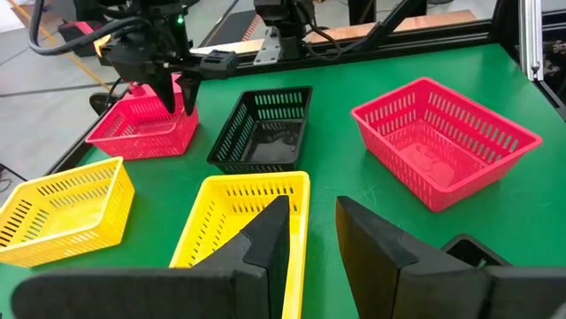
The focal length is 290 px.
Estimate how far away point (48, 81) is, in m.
3.435
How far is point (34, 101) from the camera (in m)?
3.076
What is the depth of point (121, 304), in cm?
3.6
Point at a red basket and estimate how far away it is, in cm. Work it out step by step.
Location: (447, 144)
Opposite edges: (399, 88), (493, 182)
Size in the image = sqrt((493 - 399)**2 + (182 - 88)**2) = 133 px
Actual size ~ 15.4 cm
Depth = focal length * actual size / size in the image = 290 * 15.4 / 133 = 33.6 cm
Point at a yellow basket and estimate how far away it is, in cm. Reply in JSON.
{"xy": [65, 209], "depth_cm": 41.7}
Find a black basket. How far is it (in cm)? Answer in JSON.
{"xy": [256, 147], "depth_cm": 42.7}
